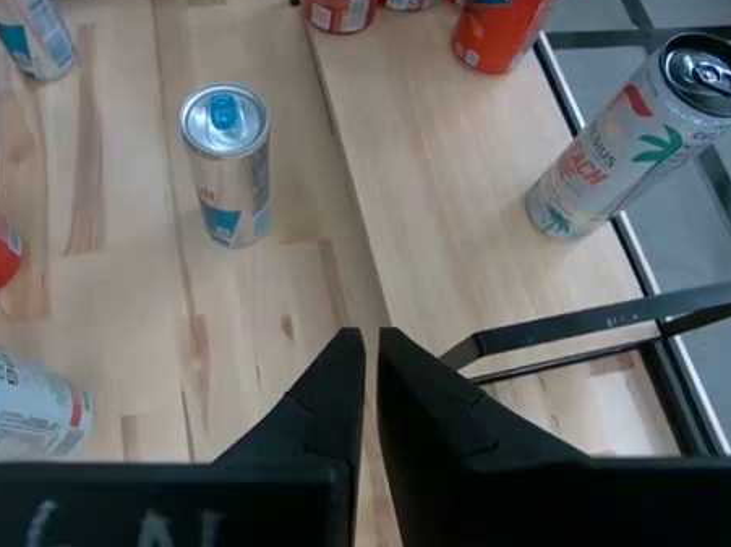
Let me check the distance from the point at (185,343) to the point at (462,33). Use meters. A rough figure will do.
The 3D distance between the point at (185,343) and the point at (462,33) comes to 0.33 meters.

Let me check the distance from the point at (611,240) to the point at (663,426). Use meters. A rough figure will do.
The 3D distance between the point at (611,240) and the point at (663,426) comes to 0.15 meters.

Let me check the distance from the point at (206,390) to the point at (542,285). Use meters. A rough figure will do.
The 3D distance between the point at (206,390) and the point at (542,285) comes to 0.26 meters.

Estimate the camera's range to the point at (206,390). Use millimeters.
Along the camera's viewing axis, the point at (206,390) is 373 millimeters out.

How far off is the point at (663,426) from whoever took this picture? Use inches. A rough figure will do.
The depth of the point at (663,426) is 17 inches.

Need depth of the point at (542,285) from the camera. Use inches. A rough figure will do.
The distance between the lens and the point at (542,285) is 16 inches.

